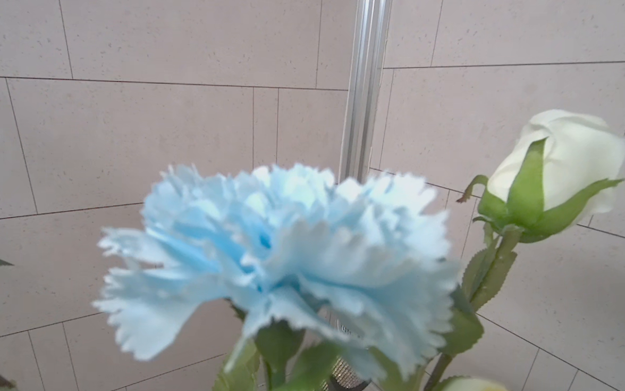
Am I right that point (75, 301) is closer to the camera than point (380, 138), or not?
Answer:
yes
Along the viewing direction, how far away is point (558, 212)?
Answer:
about 184 mm
Work out how far point (315, 114) is from the camera's viewpoint.
Answer:
about 555 mm
i need the depth for point (83, 350)
Answer:
about 429 mm
Quick one: depth of point (549, 177)?
Answer:
about 184 mm
Give me the direct distance from point (315, 114) to point (380, 138).
Answer:
about 106 mm
From this vantage point, how far off is point (63, 357)?
Answer:
about 416 mm
